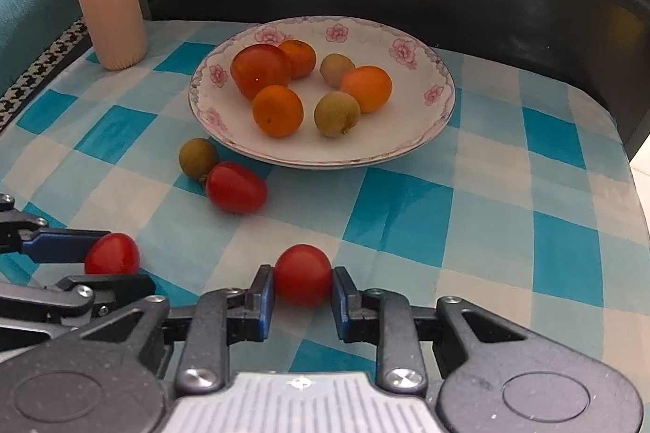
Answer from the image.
- Against the oval red tomato at pixel (302,273), is the tan round fruit at pixel (336,112) nearer to or farther from the camera? Reply closer or farther.
= farther
- Judging by the photo, is the oval red tomato at pixel (302,273) more to the left or more to the right than the white flowered plate at pixel (419,105)?
= left
- Toward which side of the frame must the blue-checked cloth at pixel (516,214) be moved to get to the oval red tomato at pixel (302,273)? Say left or right.
= left
